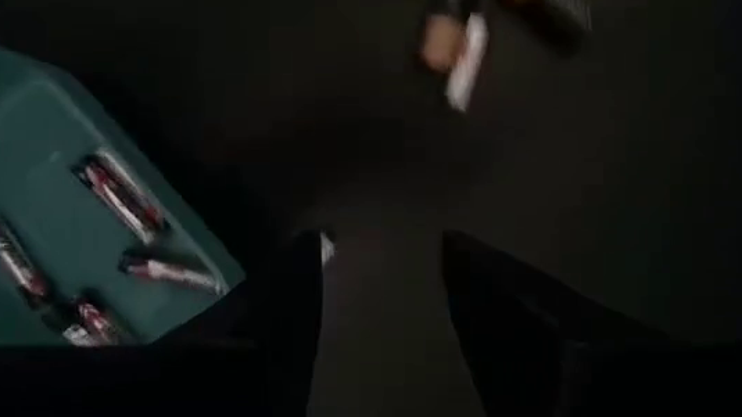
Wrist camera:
fingertip advance needed to reach the teal bin @ x=18, y=196 (m)	0.073
the teal bin @ x=18, y=196 side relative to gripper (left/right)	left
